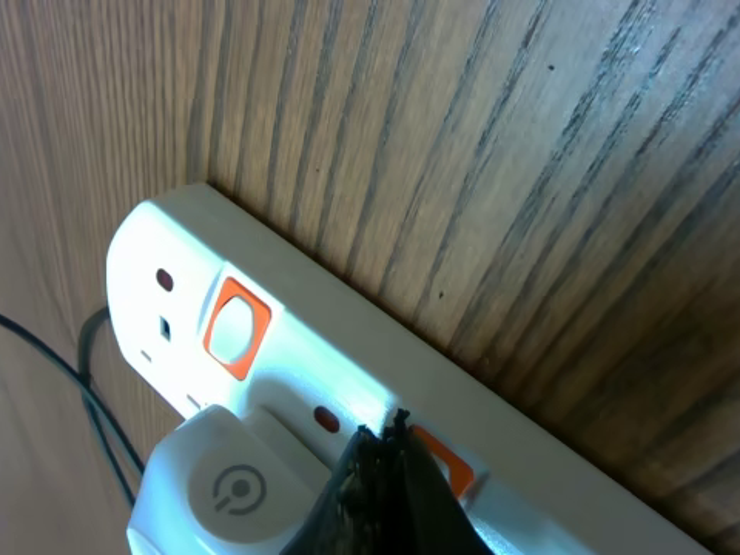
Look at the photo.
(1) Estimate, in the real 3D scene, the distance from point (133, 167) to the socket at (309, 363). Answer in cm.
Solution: 9.9 cm
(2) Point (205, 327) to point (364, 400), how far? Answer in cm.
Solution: 4.5 cm
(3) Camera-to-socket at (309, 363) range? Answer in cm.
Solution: 10.8 cm
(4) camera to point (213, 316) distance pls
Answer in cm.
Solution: 12.1 cm
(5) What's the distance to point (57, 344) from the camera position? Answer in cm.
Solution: 30.7 cm
